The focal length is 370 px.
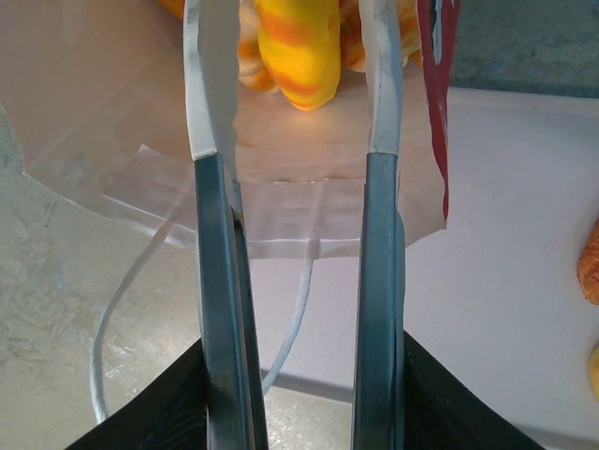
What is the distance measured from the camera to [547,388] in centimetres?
28.7

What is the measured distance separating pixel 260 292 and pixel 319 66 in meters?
0.206

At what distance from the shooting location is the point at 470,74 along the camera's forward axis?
0.308m

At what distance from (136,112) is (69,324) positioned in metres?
0.254

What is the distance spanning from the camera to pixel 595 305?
274 millimetres

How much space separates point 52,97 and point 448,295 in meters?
0.300

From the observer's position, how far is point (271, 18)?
6.54 inches

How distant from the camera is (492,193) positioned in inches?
11.78

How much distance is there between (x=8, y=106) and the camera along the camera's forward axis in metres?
0.158

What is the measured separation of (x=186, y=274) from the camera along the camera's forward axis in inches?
13.47

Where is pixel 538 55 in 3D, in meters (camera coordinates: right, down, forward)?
(0.197, -0.138, 0.299)

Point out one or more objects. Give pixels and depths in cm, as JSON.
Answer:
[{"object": "paper bag", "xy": [140, 122], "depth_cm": 21.9}]

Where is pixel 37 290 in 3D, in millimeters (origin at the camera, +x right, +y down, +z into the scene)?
(-265, 68, 368)

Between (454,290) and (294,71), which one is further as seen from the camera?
(454,290)

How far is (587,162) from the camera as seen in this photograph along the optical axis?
28.8 cm

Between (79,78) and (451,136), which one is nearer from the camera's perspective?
(79,78)

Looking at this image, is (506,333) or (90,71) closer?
(90,71)

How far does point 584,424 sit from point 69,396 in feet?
1.490
